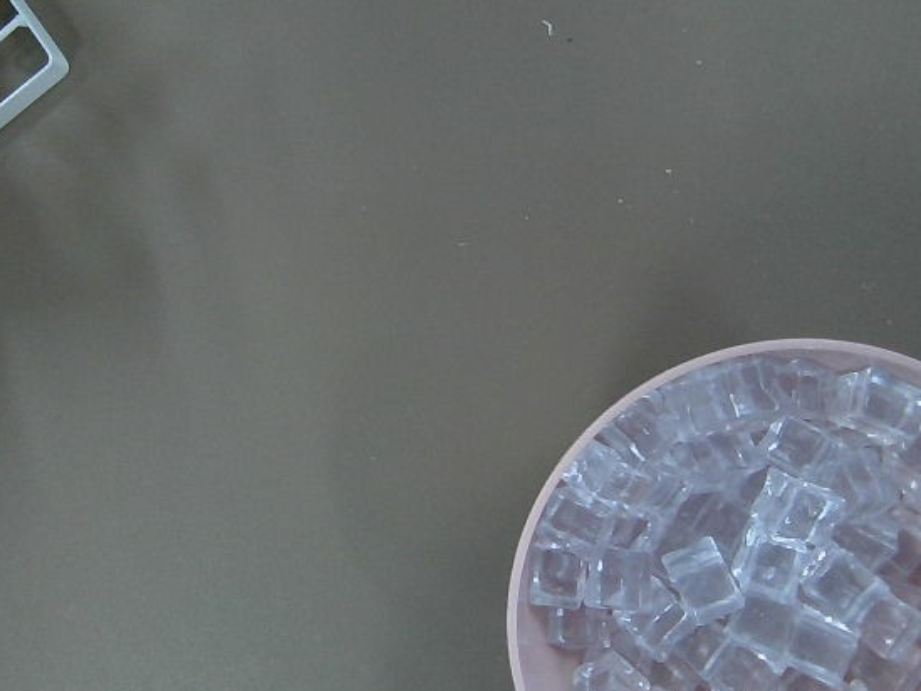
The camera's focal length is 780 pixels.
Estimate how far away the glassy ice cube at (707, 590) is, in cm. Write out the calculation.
Physical size ≈ 2.9 cm
Opposite edges: (687, 548), (720, 616)
Size in the image = sqrt((720 - 687)^2 + (616 - 548)^2) = 76 px
Depth = focal length * physical size / size in the image = 780 * 2.9 / 76 = 29.8 cm
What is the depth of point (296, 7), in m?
0.361
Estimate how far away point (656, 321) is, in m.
0.358
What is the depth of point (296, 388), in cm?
37.1
